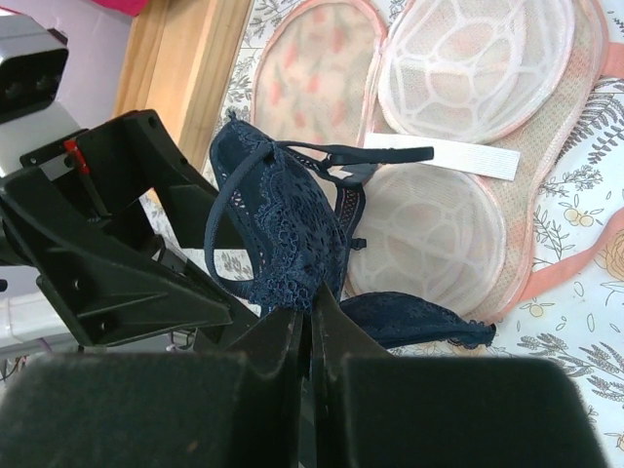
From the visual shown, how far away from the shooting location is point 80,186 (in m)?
0.221

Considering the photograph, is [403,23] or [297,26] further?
[297,26]

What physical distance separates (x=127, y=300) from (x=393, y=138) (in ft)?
0.839

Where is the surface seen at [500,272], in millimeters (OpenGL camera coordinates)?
(146, -26, -295)

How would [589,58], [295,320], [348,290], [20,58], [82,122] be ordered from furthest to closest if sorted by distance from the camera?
[82,122] → [348,290] → [589,58] → [20,58] → [295,320]

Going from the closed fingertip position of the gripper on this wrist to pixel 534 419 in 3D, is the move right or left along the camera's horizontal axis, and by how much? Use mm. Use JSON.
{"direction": "right", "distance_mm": 19}

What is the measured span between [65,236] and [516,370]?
7.66 inches

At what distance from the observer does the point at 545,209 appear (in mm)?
290

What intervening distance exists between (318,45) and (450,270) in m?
0.288

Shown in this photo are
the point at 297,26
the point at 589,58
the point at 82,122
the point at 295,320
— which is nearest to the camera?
the point at 295,320

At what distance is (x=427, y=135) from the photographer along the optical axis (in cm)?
32.9

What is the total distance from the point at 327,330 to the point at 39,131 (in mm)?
208

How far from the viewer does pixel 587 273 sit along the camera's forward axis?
273mm

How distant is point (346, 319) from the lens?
101mm

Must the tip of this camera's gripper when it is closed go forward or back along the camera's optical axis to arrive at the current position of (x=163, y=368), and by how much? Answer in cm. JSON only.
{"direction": "back", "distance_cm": 11.6}

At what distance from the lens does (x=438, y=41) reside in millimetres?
331

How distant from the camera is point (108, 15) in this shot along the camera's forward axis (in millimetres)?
631

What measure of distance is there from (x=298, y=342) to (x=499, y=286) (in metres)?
0.258

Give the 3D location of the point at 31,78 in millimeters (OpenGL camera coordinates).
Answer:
(-139, 79, -188)

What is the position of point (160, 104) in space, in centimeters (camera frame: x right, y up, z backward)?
(-26.1, 23.0, -65.5)

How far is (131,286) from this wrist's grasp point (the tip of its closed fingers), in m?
0.108

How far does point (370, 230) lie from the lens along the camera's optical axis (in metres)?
0.379

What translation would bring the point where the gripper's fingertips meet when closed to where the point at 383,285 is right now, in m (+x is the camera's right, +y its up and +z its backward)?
(0.070, -0.026, -0.222)

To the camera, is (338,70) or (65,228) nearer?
(65,228)

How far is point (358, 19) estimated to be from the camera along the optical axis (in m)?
0.394

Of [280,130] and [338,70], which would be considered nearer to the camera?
[338,70]
